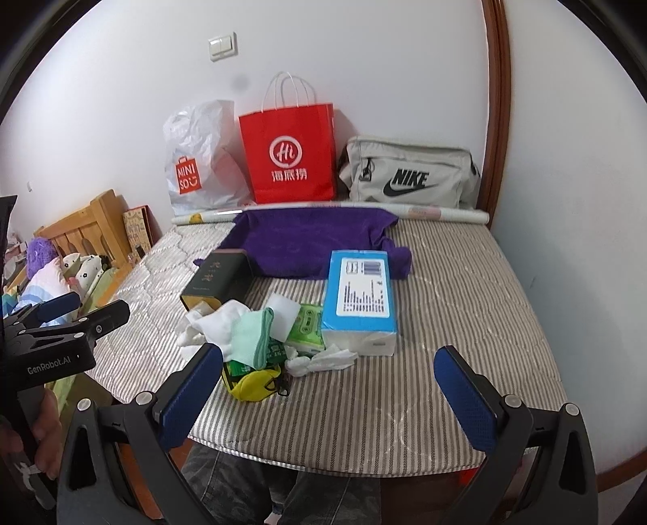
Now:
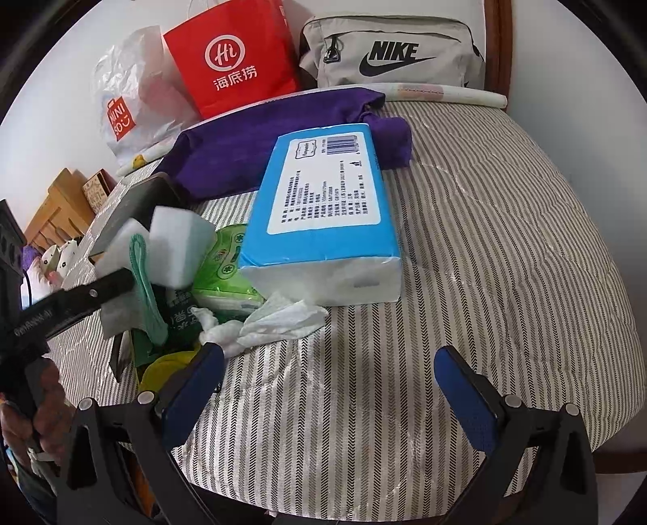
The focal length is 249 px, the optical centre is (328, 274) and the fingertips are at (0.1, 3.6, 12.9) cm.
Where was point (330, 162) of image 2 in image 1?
[366, 280]
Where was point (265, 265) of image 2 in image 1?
[336, 330]
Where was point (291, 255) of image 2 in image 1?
[348, 327]
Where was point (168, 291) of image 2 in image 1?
[272, 339]
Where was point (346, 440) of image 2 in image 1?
[361, 422]
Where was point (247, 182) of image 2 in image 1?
[304, 273]
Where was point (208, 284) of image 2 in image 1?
[296, 336]
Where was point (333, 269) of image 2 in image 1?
[366, 335]
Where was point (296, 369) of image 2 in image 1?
[336, 385]
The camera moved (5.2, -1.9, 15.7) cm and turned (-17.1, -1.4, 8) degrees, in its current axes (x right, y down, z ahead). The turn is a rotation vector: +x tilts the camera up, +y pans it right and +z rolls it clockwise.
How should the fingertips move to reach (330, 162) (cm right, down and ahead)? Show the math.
In image 1: (366, 280)
Lens distortion: small
Without the rotation = (366, 280) rotated by (17.1, 1.4, -8) degrees = (369, 198)
Disparity in x = 369 - 330 = 39 px
Pixels from centre = 369 - 328 = 41 px
Depth = (focal length * move right - pixels from centre * move ahead) / disparity = (249 * 5.2 - 41 * 15.7) / 39 = (1294.8 - 643.7) / 39 = 651.1 / 39 = 16.7 cm
Right of the camera: about 0.2 cm
Down from the camera: about -8.0 cm
Offset = (right, down, depth) - fingertips = (0.2, -8.0, 16.7) - (0.1, 3.6, 12.9) = (0.1, -11.6, 3.8) cm
Would the fingertips close on that exact spot? no
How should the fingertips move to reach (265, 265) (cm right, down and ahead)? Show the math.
In image 1: (336, 330)
Lens distortion: small
Without the rotation = (336, 330) rotated by (17.1, 1.4, -8) degrees = (344, 253)
Disparity in x = 344 - 265 = 79 px
Pixels from centre = 344 - 328 = 16 px
Depth = (focal length * move right - pixels from centre * move ahead) / disparity = (249 * 5.2 - 16 * 15.7) / 79 = (1294.8 - 251.2) / 79 = 1043.6 / 79 = 13.2 cm
Right of the camera = (x - centre x) * depth / focal length = (265 - 328) * 13.2 / 249 = -3.3 cm
Down from the camera = (y - centre y) * depth / focal length = (265 - 274) * 13.2 / 249 = -0.5 cm
Offset = (right, down, depth) - fingertips = (-3.3, -0.5, 13.2) - (0.1, 3.6, 12.9) = (-3.4, -4.1, 0.3) cm
Would the fingertips close on that exact spot? no
